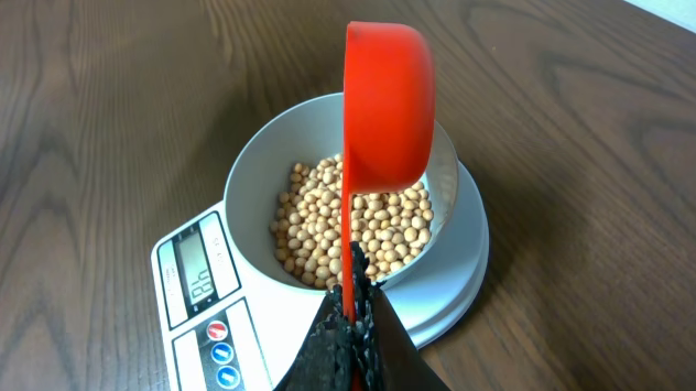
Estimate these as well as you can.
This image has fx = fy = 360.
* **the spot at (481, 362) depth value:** 7.8 in
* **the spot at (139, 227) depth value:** 11.7 in
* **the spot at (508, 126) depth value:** 11.0 in
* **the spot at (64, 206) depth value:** 13.0 in
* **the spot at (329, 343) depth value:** 2.8 in
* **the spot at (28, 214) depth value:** 13.1 in
